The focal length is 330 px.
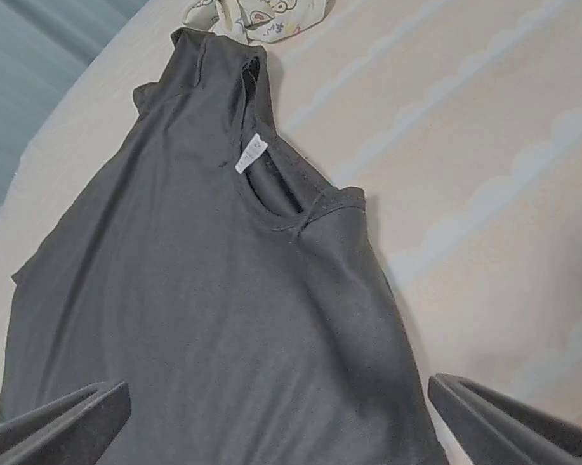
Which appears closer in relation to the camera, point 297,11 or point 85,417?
point 85,417

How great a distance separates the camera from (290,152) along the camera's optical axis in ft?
0.748

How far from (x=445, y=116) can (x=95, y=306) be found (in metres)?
0.344

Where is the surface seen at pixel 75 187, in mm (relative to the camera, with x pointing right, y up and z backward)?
(-376, 77, -501)

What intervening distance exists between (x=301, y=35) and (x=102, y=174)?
0.319m

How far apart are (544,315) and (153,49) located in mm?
739

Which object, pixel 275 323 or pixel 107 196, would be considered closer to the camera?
pixel 275 323

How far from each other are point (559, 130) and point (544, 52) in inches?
2.39

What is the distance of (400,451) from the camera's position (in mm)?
124

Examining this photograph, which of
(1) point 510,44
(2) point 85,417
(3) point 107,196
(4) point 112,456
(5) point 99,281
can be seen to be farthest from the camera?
(3) point 107,196

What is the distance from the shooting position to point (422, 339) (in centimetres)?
14.4

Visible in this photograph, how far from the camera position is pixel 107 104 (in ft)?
1.970

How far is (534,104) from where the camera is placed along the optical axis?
150mm

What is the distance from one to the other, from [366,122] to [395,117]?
0.066ft

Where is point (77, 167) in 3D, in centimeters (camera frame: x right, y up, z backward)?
(-40.7, 12.2, -54.5)

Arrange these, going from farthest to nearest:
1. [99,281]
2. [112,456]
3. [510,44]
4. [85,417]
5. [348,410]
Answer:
[99,281]
[112,456]
[510,44]
[348,410]
[85,417]

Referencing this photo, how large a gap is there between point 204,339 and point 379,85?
212 mm

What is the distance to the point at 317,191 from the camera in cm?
20.1

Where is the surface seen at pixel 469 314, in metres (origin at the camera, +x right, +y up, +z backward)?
(0.080, -0.037, -0.137)

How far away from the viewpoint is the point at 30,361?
345 mm

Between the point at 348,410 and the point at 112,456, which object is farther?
the point at 112,456

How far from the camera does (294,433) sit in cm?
15.2

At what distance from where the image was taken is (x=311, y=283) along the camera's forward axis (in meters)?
0.178
